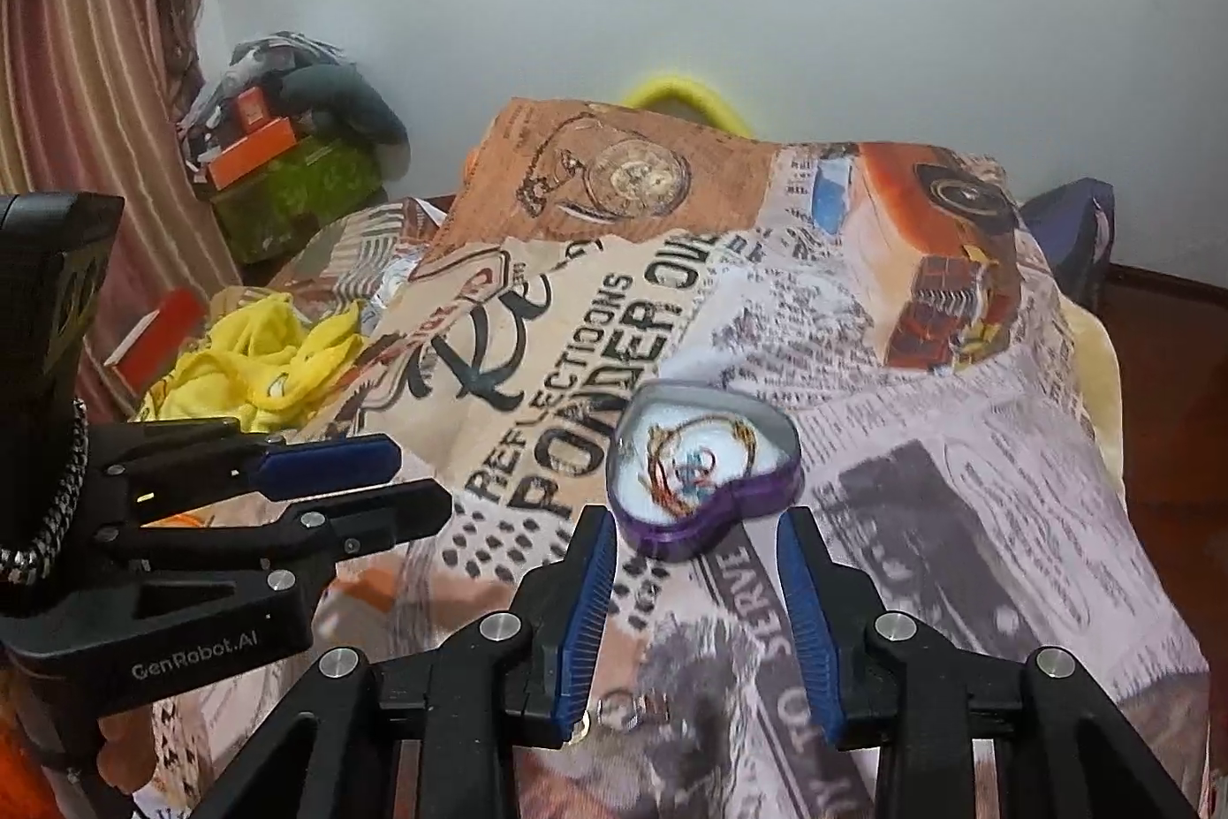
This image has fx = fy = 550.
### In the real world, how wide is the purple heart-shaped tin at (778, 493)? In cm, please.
10.0 cm

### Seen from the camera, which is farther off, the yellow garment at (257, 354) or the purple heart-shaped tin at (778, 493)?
the yellow garment

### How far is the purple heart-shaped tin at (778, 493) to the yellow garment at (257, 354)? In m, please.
0.662 m

